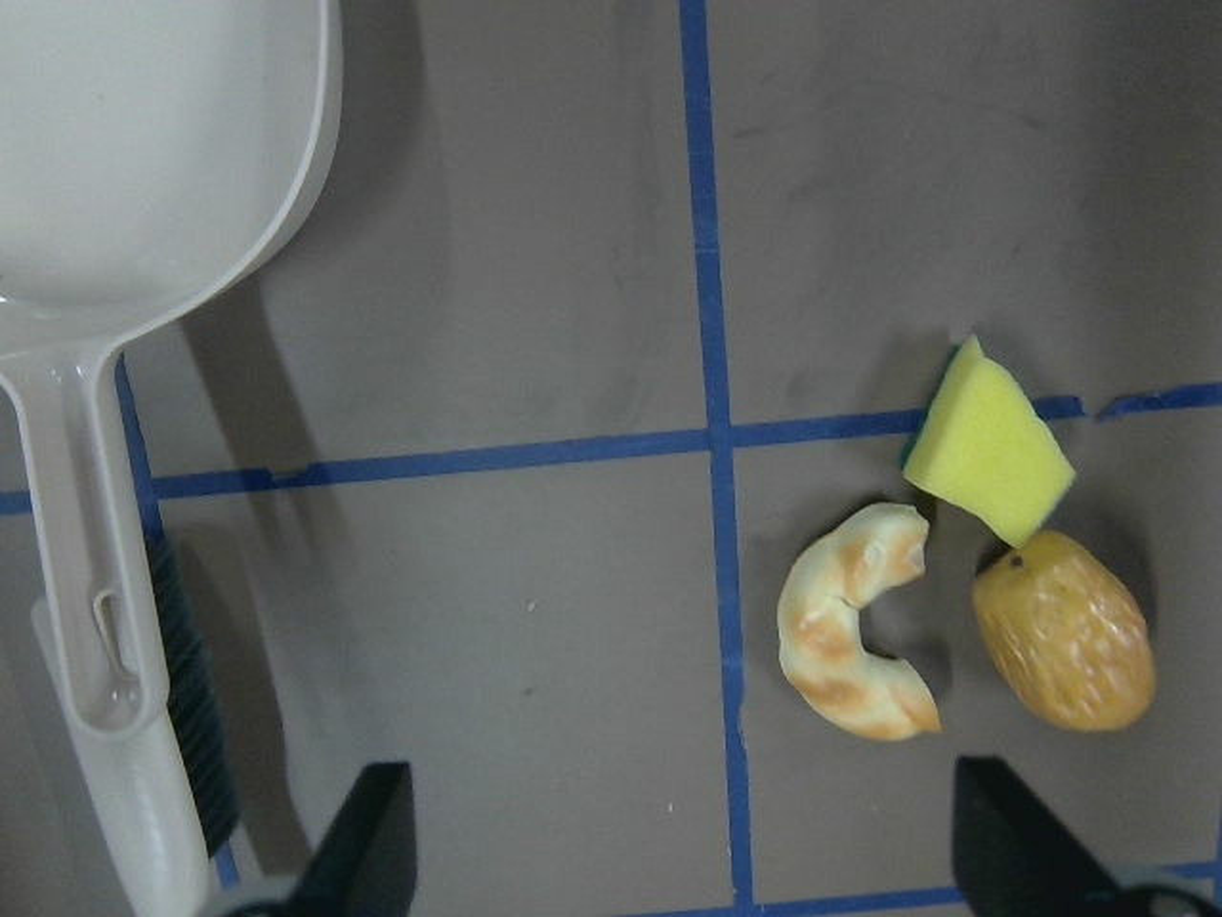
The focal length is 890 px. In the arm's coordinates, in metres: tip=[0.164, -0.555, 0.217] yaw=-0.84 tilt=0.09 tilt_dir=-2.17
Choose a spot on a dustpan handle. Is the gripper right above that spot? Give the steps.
Dustpan handle: pixel (79, 469)
Going straight down, the gripper lands at: (635, 497)
Offset right in the image: about -0.189 m
Offset up in the image: about 0.032 m
Image right, in the arm's axes = (cos(yaw), sin(yaw)) = (cos(-0.84), sin(-0.84)) = (0.667, -0.745)
Image up, in the arm's axes = (-sin(yaw), cos(yaw)) = (0.745, 0.667)
Move = offset right * image right + offset up * image up = -0.189 * (0.667, -0.745) + 0.032 * (0.745, 0.667) = (-0.102, 0.162) m
Target = tip + move = (0.164, -0.555) + (-0.102, 0.162) = (0.062, -0.393) m
Distance to move = sqrt((-0.102)^2 + 0.162^2) = 0.191 m
Lined up (within 0.02 m)? 0.191 >= 0.02, so no
